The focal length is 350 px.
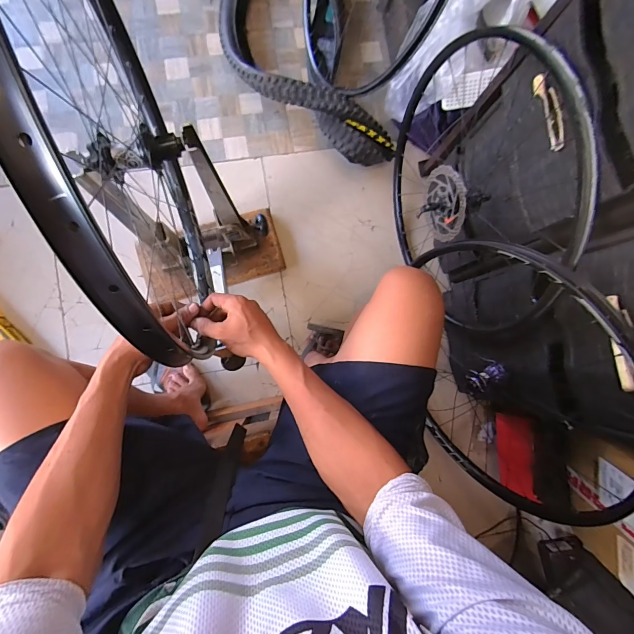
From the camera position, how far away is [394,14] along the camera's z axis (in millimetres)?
1099

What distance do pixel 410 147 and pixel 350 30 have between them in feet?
1.39

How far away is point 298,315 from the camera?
3.323 ft

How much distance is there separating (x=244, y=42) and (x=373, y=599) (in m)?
1.26

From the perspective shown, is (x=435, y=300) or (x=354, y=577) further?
(x=435, y=300)

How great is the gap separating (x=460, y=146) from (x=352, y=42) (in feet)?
1.78

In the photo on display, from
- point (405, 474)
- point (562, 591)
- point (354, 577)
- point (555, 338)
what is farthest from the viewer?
point (562, 591)

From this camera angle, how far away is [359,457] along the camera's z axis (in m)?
0.39

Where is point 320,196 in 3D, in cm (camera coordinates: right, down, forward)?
(1.0, -36.3, 105.5)

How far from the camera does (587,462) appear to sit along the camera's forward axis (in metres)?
0.70

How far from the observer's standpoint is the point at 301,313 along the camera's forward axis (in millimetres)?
1014

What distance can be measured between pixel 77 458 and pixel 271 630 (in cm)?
25.3

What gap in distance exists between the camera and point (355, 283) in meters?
1.01

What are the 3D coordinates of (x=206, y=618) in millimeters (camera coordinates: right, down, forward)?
(-83, 226, 262)

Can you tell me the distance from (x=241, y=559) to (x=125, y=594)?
0.16 m

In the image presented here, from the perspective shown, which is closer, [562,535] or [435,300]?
[435,300]

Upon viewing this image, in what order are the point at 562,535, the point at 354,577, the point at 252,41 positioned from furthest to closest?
1. the point at 252,41
2. the point at 562,535
3. the point at 354,577

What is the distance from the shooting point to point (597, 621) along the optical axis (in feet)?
2.32

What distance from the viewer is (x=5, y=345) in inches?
17.93

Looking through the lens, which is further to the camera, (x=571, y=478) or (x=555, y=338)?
(x=571, y=478)

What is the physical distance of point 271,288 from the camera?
1.01 m

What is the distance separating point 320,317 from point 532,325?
533mm

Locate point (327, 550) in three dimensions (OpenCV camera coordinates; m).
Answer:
(0.010, 0.209, 0.313)
